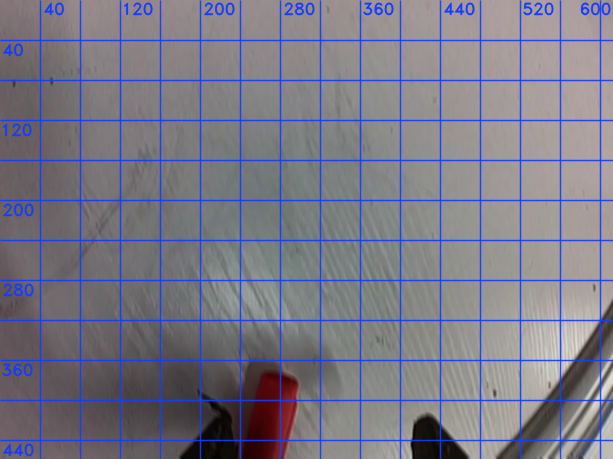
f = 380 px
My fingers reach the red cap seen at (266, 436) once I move 1.8 cm left, 0.7 cm down and 0.3 cm forward.
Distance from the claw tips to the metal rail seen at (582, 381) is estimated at 20.9 cm.
